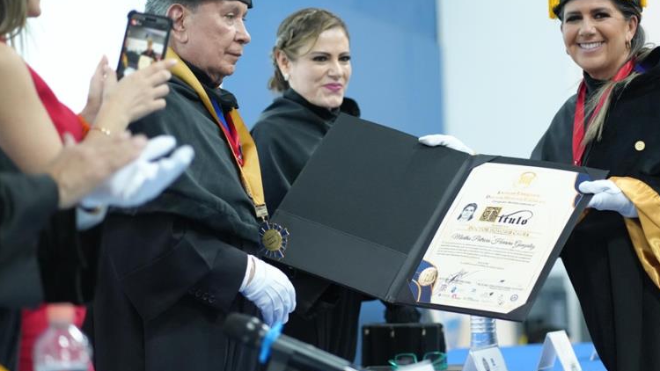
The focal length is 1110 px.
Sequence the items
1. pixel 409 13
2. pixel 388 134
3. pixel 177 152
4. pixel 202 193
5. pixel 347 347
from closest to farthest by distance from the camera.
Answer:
pixel 177 152
pixel 202 193
pixel 388 134
pixel 347 347
pixel 409 13

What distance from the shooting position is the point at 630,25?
11.7 feet

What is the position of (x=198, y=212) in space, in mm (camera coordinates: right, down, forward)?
(-342, 70, 2915)

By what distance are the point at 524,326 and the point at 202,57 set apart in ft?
16.6

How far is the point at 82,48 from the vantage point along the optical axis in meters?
4.63

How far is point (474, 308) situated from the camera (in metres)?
2.93

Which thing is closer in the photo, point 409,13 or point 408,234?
point 408,234

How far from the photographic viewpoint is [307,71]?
444 cm

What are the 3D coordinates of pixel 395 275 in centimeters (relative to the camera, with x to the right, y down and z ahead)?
(18, 25, 309)

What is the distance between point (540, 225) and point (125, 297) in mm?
1147

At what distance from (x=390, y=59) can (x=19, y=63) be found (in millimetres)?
6009

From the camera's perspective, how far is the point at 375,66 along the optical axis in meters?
7.71

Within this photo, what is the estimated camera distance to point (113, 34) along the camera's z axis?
4852 mm

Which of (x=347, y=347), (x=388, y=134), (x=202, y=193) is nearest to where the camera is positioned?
(x=202, y=193)

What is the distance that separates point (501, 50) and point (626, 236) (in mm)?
5691

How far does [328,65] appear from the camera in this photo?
14.5ft

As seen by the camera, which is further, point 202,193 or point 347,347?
point 347,347

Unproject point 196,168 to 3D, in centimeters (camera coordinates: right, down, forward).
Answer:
(-36, -5, 301)

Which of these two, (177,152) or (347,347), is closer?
(177,152)

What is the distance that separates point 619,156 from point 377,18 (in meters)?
4.61

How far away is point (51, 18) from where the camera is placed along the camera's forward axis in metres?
4.45

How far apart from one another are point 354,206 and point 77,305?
1.42 meters

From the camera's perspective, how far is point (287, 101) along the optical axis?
4485 millimetres
